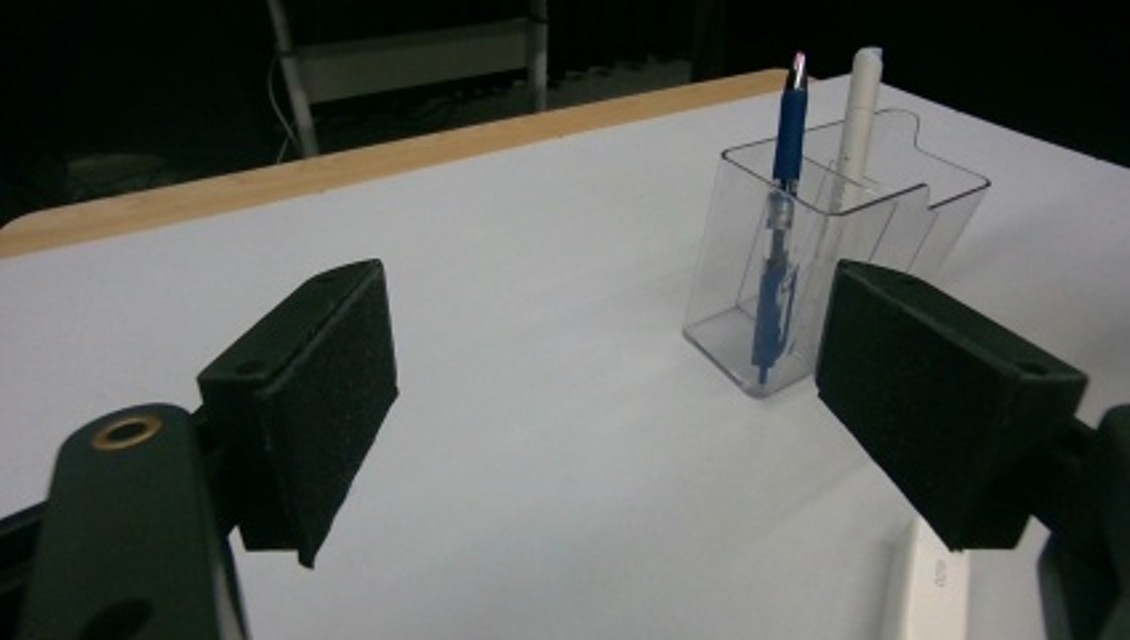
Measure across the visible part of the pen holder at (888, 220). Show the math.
Real size ≈ 15.5 cm
Edges: (683, 329), (916, 143)
Size in pixels = √((916 − 683)² + (329 − 143)²) = 298 px
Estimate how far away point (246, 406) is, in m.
0.068
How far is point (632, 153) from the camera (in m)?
0.480
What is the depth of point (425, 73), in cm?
177.5
